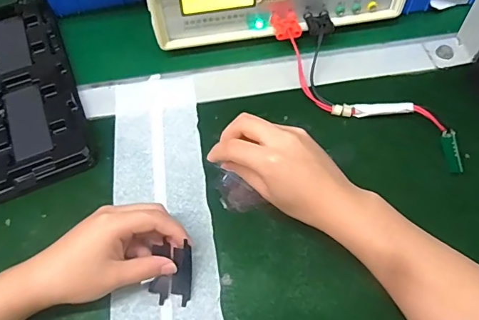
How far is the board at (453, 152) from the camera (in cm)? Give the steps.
Edge pixels: (446, 131), (456, 174)
Real size ≈ 4.0 cm
Size in pixels = √((456 − 446)² + (174 − 131)²) = 44 px
Focal length ≈ 430 px
Depth = focal length × real size ÷ size in pixels = 430 × 4.0 ÷ 44 = 39.1 cm
